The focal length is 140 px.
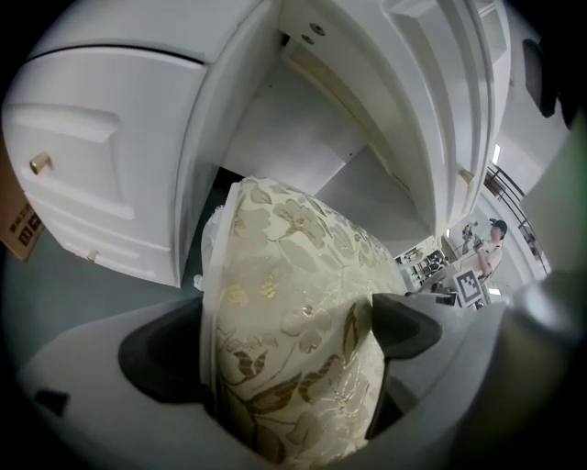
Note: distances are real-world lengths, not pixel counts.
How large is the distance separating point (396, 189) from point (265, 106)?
61.1cm

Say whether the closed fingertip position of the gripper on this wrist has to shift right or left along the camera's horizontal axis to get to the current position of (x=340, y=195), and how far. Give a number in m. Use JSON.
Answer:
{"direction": "right", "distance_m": 0.230}

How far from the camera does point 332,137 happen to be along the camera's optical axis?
0.541 metres

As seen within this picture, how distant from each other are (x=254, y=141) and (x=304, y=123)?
226 mm

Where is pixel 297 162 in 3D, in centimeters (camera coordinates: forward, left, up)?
(63.5, -2.1, 34.8)

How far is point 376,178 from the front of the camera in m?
0.536

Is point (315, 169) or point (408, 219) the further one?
point (315, 169)

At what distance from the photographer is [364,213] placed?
559mm

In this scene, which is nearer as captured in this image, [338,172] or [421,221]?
[421,221]

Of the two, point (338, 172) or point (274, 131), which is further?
point (338, 172)

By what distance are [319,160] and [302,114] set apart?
234 millimetres

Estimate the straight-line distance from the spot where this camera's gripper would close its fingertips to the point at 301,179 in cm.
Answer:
69.9

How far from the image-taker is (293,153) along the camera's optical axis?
23.52 inches

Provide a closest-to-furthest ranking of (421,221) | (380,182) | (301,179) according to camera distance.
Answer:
(421,221)
(380,182)
(301,179)

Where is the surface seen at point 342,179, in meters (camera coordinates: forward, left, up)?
(0.661, -0.252, 0.274)

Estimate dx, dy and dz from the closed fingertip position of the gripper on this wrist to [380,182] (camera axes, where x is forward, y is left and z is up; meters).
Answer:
(0.413, -0.368, 0.274)

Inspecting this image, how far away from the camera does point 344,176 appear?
0.656m

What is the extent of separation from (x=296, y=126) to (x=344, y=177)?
0.336 metres

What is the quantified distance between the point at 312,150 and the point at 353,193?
0.921 feet

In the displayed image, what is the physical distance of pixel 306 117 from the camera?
465 mm

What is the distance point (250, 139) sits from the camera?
519 mm

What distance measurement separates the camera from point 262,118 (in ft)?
1.502

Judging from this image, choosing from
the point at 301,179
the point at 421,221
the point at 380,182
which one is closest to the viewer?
the point at 421,221

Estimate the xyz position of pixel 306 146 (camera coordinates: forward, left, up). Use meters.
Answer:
(0.574, -0.062, 0.398)

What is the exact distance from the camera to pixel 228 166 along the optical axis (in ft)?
1.964

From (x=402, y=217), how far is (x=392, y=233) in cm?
7.4
